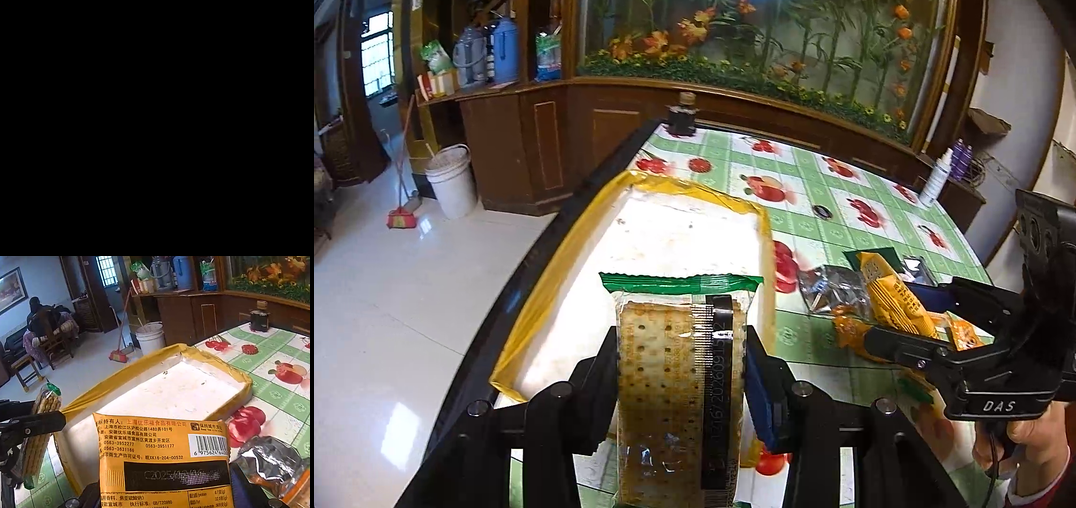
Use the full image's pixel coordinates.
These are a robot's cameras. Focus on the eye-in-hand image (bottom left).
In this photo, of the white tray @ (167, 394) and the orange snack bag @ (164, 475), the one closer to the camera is the orange snack bag.
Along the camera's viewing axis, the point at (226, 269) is 117.4 centimetres out.
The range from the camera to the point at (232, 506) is 7.9 centimetres.
